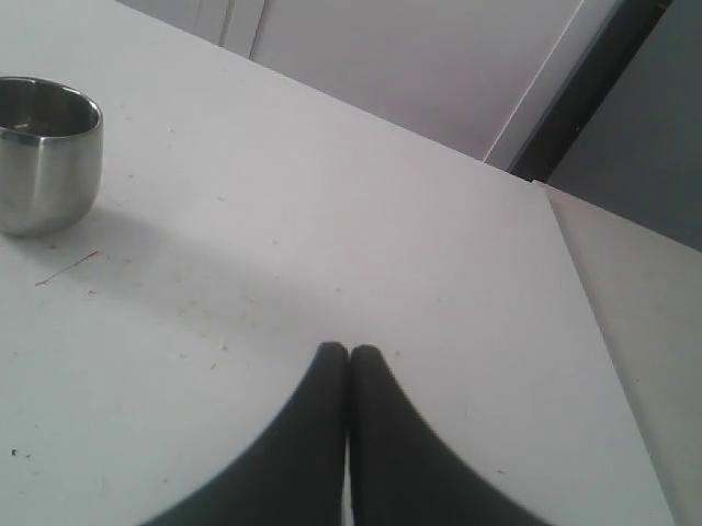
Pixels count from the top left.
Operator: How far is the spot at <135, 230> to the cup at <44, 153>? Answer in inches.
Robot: Approximately 3.8 inches.
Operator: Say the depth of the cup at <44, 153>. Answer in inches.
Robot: Approximately 12.0 inches.
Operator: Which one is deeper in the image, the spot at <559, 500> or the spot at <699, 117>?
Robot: The spot at <699, 117>.
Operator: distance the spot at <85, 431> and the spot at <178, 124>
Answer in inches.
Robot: Approximately 13.3 inches.
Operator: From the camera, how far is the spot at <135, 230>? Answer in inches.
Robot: Approximately 15.3 inches.
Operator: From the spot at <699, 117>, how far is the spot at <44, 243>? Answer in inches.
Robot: Approximately 38.1 inches.
